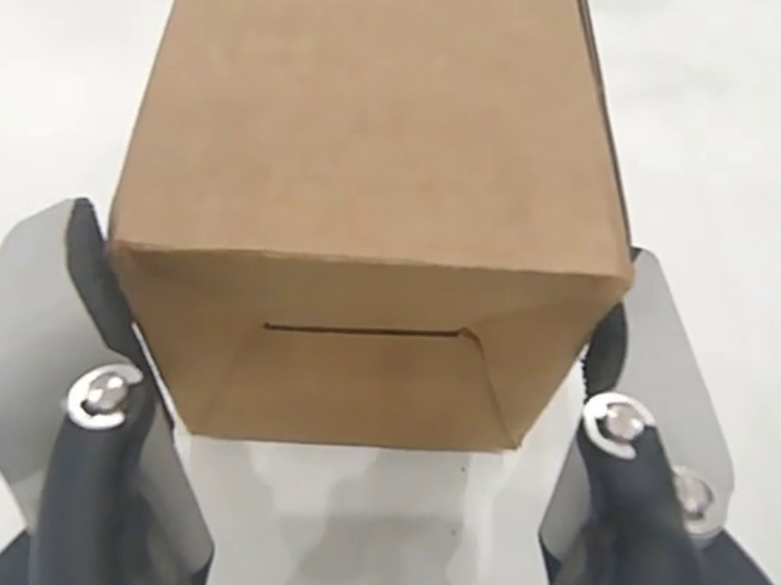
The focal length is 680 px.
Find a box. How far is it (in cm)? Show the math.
Pixel: (372, 119)
Edge pixels: (115, 192), (625, 205)
Apparent span = √((625 - 115)² + (205 - 192)²) = 510 px
Physical span ≈ 7.7 cm
Depth = focal length · physical span / apparent span = 680 · 7.7 / 510 = 10.3 cm
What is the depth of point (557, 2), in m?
0.132
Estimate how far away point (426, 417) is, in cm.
14.7
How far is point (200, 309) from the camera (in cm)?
10.8
